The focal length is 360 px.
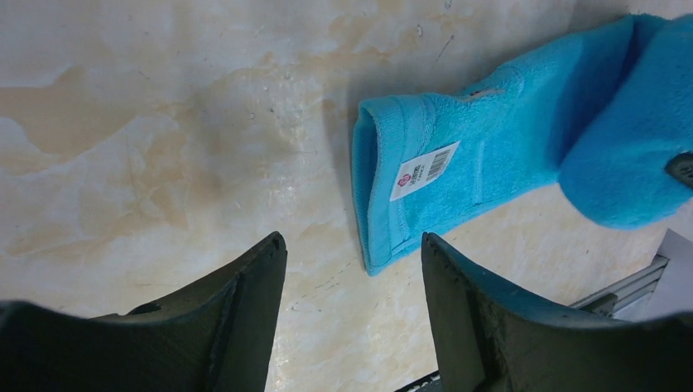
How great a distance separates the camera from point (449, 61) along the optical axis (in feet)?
0.692

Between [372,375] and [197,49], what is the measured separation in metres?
0.266

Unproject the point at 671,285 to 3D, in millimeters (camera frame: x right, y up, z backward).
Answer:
(614, -170, -657)

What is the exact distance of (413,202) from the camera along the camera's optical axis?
0.225 m

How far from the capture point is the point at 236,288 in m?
0.090

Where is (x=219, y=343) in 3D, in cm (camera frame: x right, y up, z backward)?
(-2.6, -3.1, -7.5)

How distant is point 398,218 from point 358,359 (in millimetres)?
125

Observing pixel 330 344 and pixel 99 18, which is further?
pixel 330 344

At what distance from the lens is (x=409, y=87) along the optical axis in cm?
20.3

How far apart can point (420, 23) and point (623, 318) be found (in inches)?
27.63

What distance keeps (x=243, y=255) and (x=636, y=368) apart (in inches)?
4.02

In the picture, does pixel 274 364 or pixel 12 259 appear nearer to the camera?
pixel 12 259

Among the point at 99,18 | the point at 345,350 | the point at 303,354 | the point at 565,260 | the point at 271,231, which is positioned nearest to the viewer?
the point at 99,18

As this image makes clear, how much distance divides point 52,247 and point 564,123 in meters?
0.321

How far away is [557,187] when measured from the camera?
0.337 meters

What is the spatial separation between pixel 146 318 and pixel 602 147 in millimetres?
270

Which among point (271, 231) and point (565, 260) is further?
point (565, 260)

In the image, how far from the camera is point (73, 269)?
0.487ft

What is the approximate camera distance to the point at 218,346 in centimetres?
7.4

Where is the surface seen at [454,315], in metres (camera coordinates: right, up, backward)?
(0.031, -0.034, -0.100)

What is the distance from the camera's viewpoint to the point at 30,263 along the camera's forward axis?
140 mm

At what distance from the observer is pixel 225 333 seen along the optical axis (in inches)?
3.07

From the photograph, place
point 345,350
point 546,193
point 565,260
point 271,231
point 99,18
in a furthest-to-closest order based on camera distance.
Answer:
point 565,260, point 546,193, point 345,350, point 271,231, point 99,18
